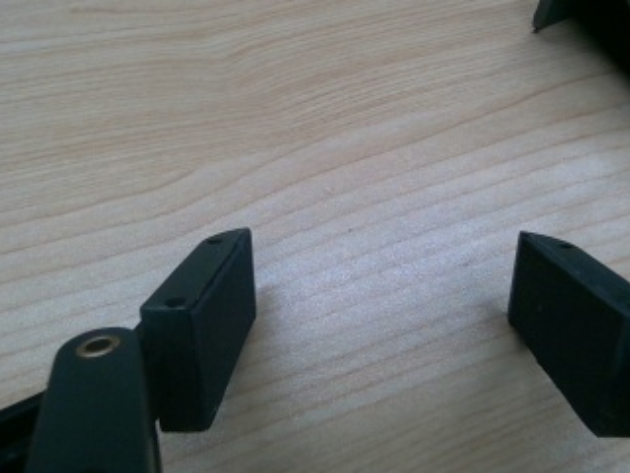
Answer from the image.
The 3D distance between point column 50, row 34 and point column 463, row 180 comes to one hundred sixty-two millimetres.
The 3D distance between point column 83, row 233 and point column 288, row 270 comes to sixty millimetres.
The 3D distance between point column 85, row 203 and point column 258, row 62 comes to seventy-six millimetres.
